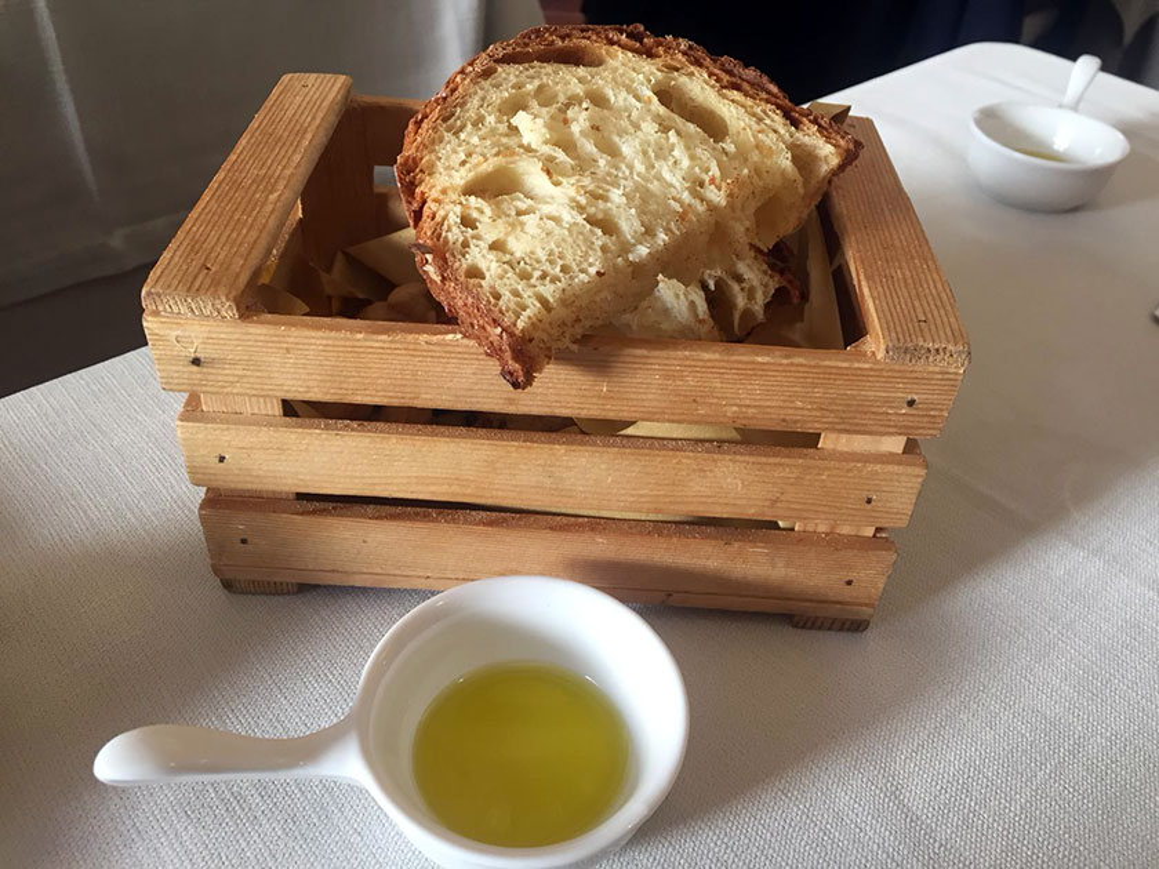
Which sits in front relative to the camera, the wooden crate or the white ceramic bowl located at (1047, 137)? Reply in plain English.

In this photo, of the wooden crate and the white ceramic bowl located at (1047, 137), the one closer to the camera is the wooden crate.

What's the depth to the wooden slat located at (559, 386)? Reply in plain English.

From the viewpoint of this photo, the wooden slat located at (559, 386) is 326 millimetres away.

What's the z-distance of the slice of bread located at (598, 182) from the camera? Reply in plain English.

From the viewpoint of this photo, the slice of bread located at (598, 182) is 348 millimetres away.

